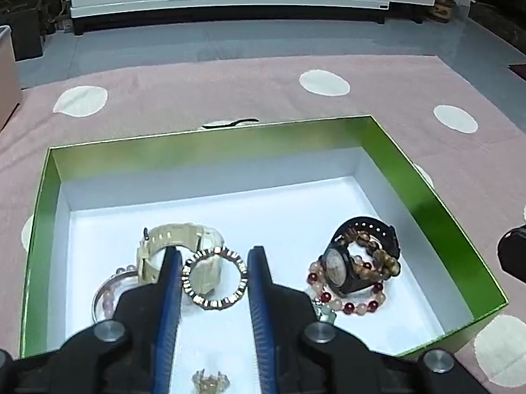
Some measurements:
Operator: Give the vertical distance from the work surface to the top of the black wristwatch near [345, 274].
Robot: Its top is 3.9 centimetres up.
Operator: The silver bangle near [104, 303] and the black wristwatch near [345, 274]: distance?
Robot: My estimate is 17.1 centimetres.
